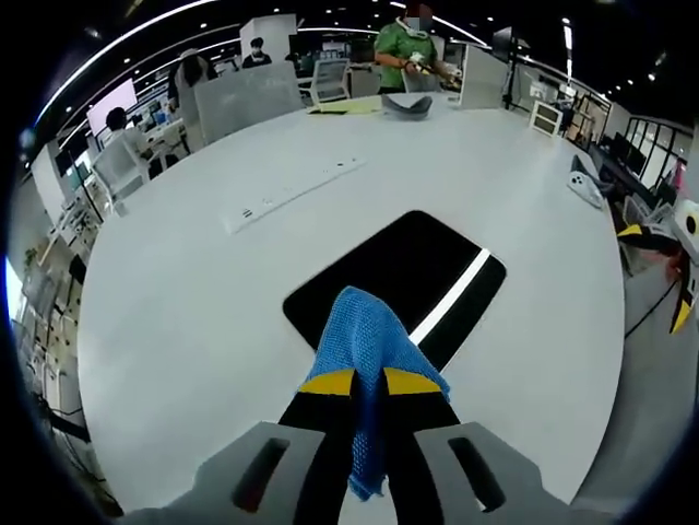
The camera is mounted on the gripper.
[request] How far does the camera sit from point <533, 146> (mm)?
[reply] 614
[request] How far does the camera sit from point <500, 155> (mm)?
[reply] 491
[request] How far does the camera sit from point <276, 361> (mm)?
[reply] 195
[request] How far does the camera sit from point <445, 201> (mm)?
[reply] 339
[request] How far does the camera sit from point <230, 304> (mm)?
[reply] 232
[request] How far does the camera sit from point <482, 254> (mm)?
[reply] 265
